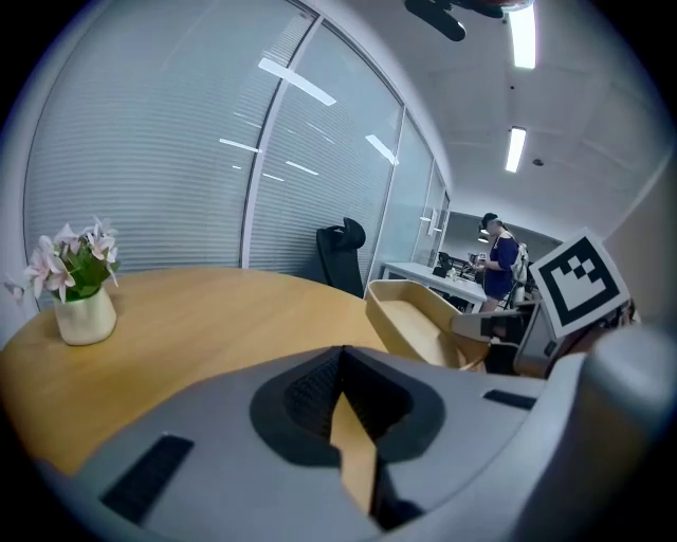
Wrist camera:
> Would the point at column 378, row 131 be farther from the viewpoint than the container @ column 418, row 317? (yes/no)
Yes.
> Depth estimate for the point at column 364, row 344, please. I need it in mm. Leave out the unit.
333
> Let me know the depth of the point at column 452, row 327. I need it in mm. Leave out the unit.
176
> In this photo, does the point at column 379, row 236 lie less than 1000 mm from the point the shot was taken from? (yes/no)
No.
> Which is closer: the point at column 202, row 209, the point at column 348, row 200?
point at column 202, row 209
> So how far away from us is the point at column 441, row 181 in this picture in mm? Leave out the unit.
2330
